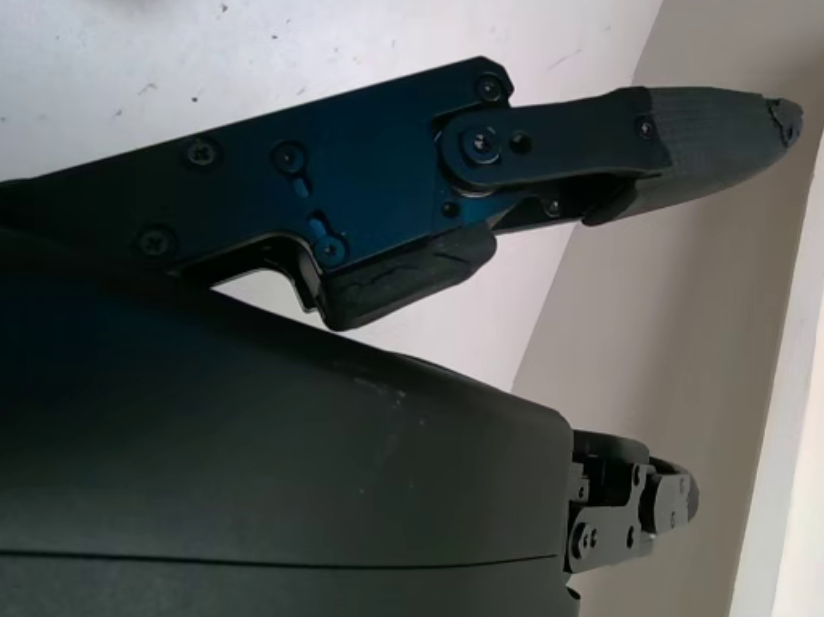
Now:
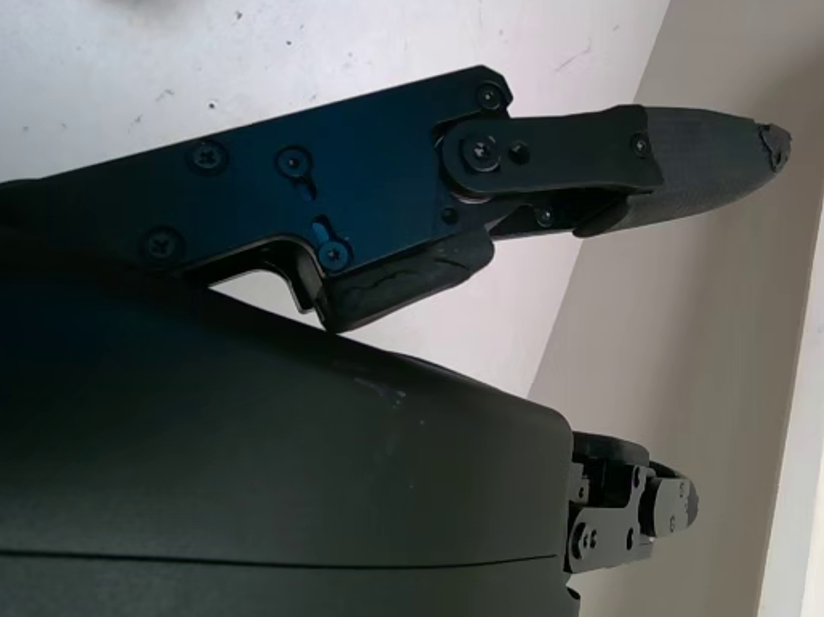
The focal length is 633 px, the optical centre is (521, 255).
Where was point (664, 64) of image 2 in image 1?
[655, 65]
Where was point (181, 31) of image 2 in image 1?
[165, 23]
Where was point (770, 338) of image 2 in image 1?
[751, 341]
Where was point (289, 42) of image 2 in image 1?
[275, 36]
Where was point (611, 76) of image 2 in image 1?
[603, 74]
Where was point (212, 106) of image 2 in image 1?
[195, 100]
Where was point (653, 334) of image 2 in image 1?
[636, 333]
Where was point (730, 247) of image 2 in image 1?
[714, 249]
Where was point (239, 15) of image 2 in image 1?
[225, 7]
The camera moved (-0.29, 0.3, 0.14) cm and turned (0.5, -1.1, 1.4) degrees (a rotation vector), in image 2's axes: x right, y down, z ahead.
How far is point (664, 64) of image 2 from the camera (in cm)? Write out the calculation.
Same point in image 1: (655, 65)
Lens distortion: small
Corrected for the turn = (655, 65) rotated by (-0.5, 1.1, -1.4) degrees = (663, 67)
Shift in y = 67 - 64 = 3 px, too small to triangulate
Estimated depth: about 107.4 cm
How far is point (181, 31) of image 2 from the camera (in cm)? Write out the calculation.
Same point in image 1: (165, 23)
Lens distortion: small
Corrected for the turn = (165, 23) rotated by (-0.5, 1.1, -1.4) degrees = (176, 40)
Shift in y = 40 - 31 = 9 px, too small to triangulate
Estimated depth: about 24.2 cm
